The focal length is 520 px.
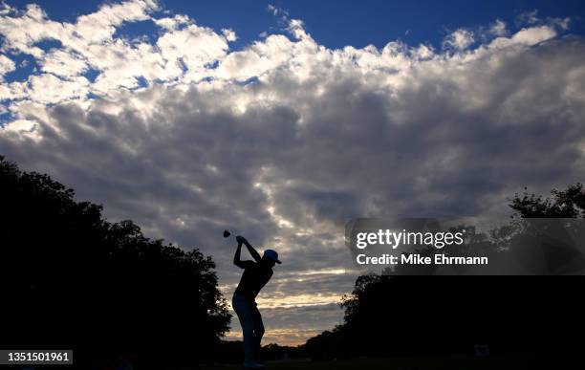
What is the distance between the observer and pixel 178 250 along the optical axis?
75312 millimetres

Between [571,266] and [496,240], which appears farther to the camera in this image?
[496,240]

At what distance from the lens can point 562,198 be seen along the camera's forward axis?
6444 cm

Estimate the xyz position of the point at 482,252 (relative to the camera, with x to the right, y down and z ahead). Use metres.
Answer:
(26.99, 9.65, 73.56)

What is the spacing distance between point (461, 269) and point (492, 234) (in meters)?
6.73

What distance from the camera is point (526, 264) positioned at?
63375 mm

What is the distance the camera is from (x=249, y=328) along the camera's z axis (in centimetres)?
1103

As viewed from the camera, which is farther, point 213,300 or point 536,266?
point 213,300

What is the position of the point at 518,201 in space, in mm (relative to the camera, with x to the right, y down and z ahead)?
(29643, 2131, 67812)

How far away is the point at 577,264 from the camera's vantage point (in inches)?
2330

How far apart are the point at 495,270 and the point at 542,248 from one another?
349 inches

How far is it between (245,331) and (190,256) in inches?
2656

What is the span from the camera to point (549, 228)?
202ft

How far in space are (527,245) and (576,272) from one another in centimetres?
624

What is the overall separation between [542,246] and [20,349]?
56.6 m

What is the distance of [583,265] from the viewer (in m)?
58.7

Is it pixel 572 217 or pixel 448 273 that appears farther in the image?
pixel 448 273

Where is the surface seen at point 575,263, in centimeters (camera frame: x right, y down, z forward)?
(3254, 900, 5938)

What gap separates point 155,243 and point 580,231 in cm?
5418

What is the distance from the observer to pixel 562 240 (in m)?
60.4

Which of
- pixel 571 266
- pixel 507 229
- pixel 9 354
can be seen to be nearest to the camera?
pixel 9 354

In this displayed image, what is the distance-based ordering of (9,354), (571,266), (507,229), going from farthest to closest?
1. (507,229)
2. (571,266)
3. (9,354)

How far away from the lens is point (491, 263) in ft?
229
